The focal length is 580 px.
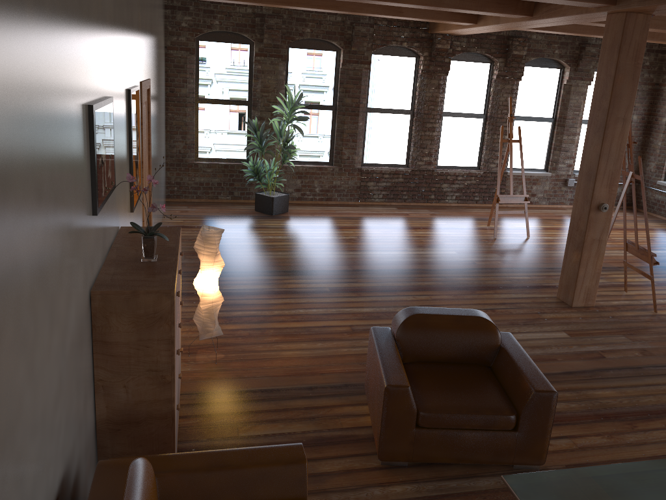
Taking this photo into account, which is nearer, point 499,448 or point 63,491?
point 63,491

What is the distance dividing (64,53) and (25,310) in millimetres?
1059

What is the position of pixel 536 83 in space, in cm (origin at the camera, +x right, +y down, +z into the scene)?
(389, -267, 1098)

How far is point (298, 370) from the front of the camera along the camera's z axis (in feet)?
15.2

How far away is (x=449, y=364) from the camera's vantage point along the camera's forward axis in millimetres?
4017

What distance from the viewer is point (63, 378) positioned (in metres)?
2.29

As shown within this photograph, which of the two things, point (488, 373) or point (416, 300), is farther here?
point (416, 300)

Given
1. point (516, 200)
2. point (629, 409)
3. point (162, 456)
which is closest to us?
point (162, 456)

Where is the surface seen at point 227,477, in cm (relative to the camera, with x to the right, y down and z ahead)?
(-48, 115, 262)

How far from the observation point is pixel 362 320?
5640 millimetres

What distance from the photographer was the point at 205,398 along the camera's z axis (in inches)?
163

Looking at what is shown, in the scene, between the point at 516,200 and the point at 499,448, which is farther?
the point at 516,200

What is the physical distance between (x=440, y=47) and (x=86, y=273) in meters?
8.52

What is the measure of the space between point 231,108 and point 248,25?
138cm

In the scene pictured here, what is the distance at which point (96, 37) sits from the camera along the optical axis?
2.98m

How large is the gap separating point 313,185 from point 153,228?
7095mm

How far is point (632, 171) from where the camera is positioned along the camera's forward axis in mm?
6229

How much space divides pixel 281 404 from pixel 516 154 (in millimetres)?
8567

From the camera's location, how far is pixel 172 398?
308 centimetres

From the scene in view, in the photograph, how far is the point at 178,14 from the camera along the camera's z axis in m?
9.10

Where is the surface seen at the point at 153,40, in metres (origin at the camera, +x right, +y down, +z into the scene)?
(-2.10, -2.14, 6.73)

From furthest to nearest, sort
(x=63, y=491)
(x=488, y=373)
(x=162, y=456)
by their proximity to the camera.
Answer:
(x=488, y=373) → (x=162, y=456) → (x=63, y=491)

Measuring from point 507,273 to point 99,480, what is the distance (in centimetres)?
601
